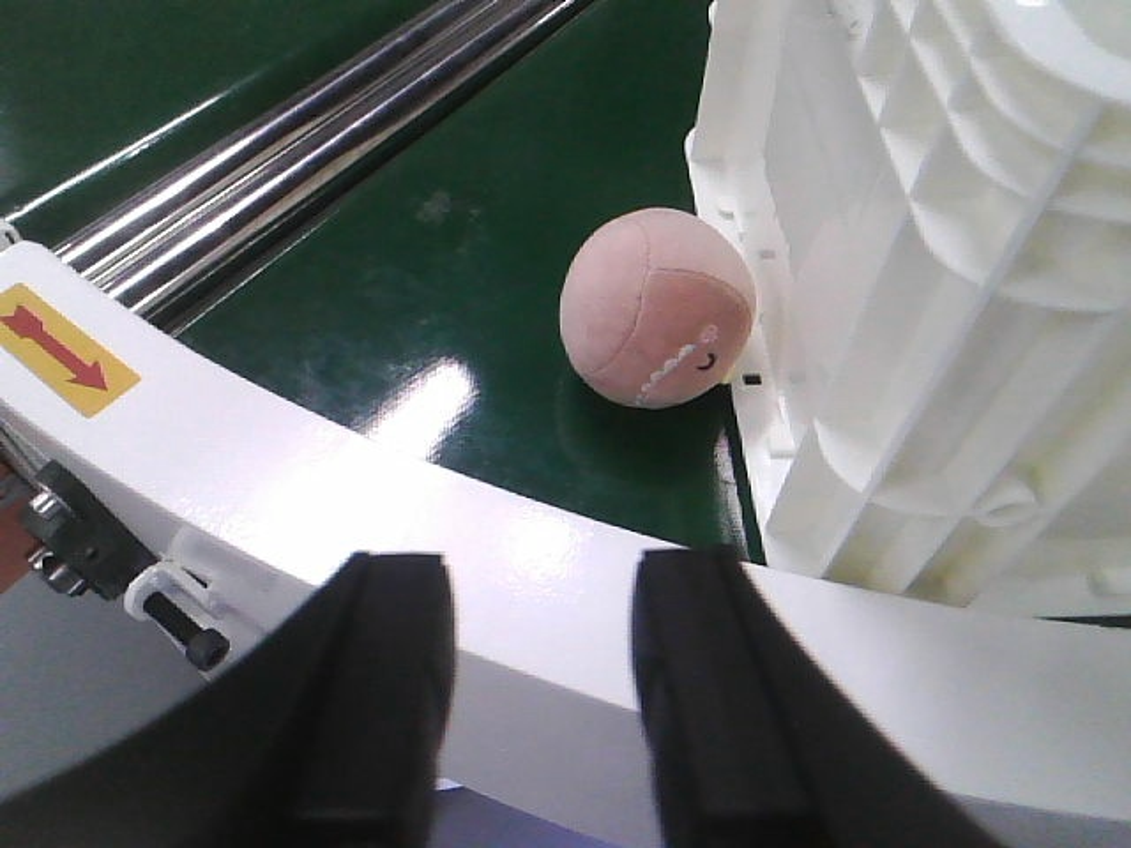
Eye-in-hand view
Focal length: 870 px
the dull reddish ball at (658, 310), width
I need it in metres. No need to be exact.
0.08 metres
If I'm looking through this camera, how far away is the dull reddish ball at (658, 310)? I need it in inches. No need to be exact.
About 13 inches.
